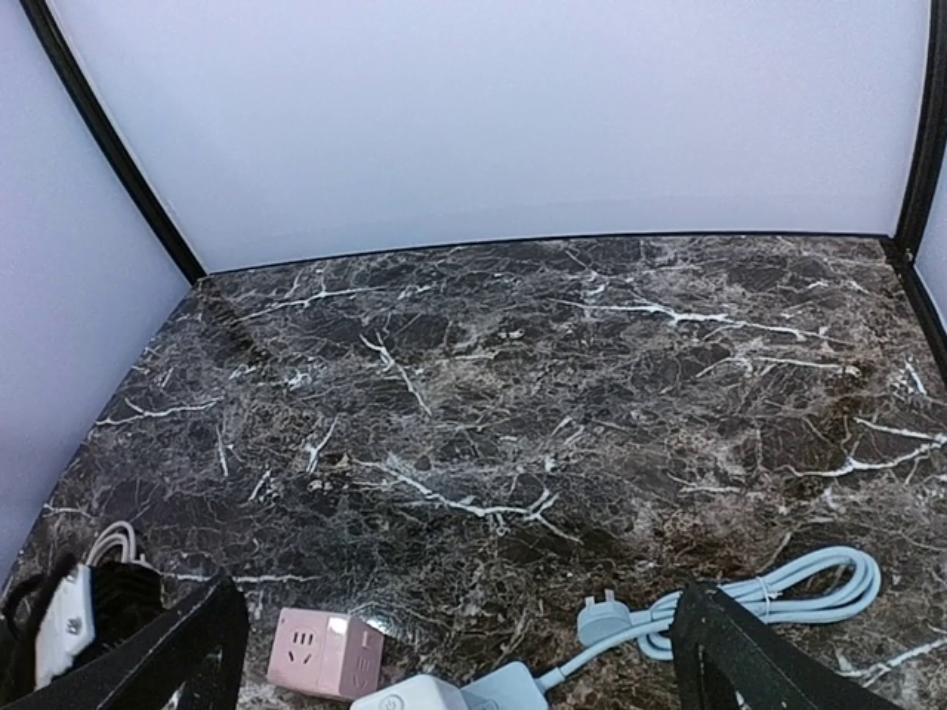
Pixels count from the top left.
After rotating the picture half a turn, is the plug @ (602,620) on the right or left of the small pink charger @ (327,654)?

left

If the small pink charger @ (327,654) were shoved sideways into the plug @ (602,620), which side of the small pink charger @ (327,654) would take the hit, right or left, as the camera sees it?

right

